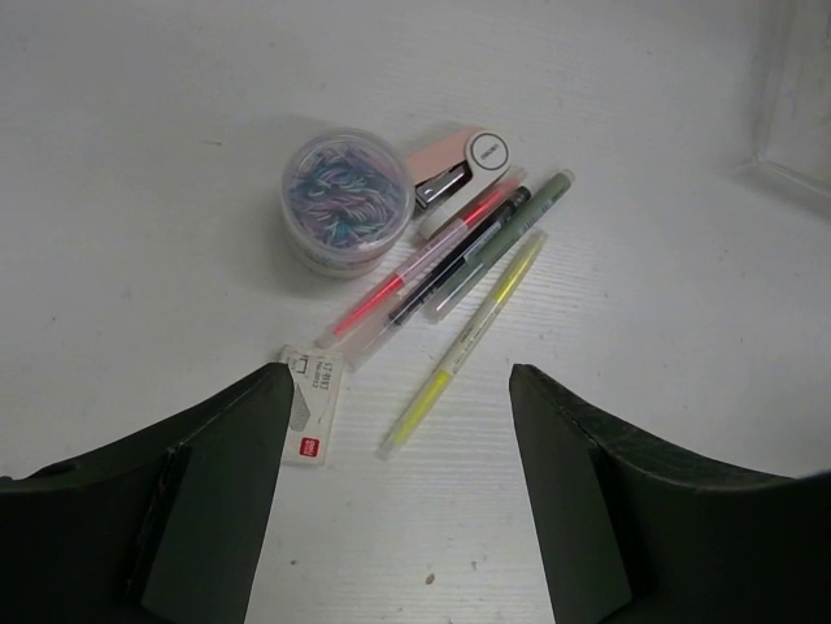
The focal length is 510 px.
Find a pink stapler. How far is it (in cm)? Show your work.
Pixel: (451, 172)
Edges: (428, 148), (472, 199)
Size in the image = sqrt((472 - 428)**2 + (199 - 148)**2) = 67 px
Real size ~ 3.6 cm
Distance = focal length * real size / size in the image = 510 * 3.6 / 67 = 27.4 cm
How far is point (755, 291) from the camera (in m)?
0.328
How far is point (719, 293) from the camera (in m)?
0.321
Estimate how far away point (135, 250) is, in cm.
24.7
